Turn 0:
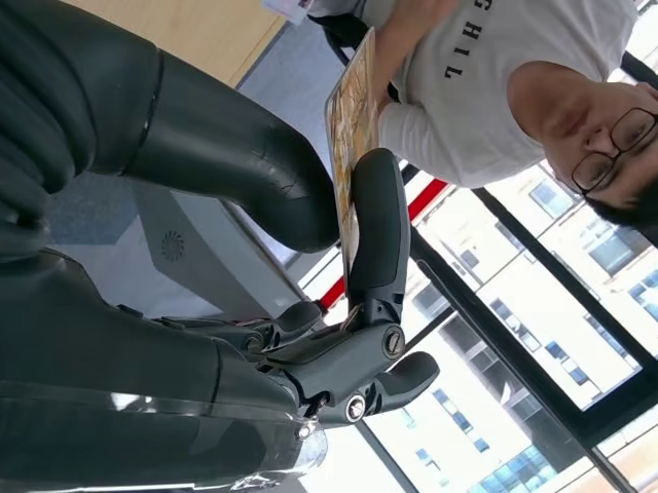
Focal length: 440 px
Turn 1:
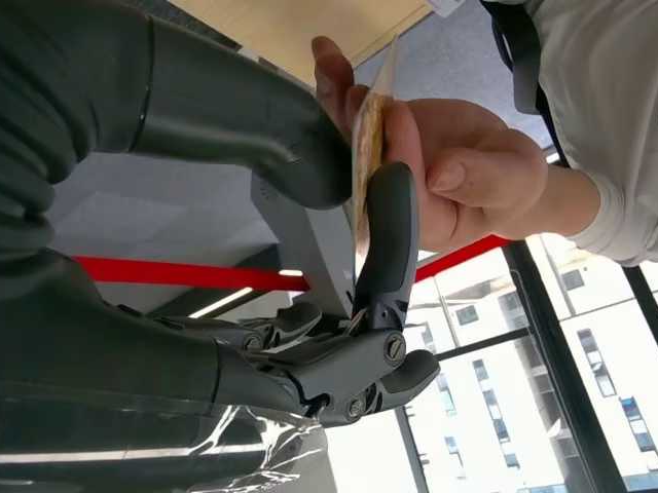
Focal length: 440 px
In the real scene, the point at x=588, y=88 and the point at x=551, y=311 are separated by two hundred fifty-one centimetres, point to point.
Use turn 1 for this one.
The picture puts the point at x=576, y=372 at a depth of two hundred sixty-eight centimetres.
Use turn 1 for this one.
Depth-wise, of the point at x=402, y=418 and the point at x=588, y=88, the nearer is the point at x=588, y=88.
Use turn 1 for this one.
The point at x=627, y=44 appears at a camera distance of sixty-five centimetres.
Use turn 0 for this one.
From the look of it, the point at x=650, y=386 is two hundred fifty centimetres from the camera.
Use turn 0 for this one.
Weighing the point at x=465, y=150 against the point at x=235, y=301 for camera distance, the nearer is the point at x=465, y=150.
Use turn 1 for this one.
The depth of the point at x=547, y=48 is seventy-six centimetres.
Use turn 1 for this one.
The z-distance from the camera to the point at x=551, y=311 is two hundred eighty-six centimetres.
